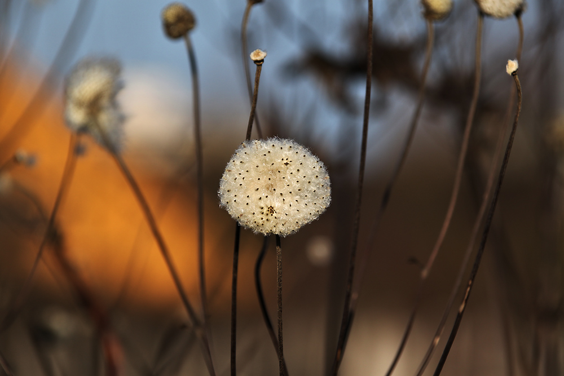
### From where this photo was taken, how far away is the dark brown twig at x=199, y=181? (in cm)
Roughly 11.8 cm.

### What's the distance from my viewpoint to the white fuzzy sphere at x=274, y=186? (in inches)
About 3.5 in.

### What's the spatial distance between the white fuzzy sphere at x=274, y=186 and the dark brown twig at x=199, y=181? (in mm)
34 mm or so.

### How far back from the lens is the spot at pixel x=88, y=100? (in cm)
Close to 15.5 cm.

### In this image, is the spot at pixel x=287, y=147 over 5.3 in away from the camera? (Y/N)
N.

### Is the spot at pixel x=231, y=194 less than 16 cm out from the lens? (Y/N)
Y.

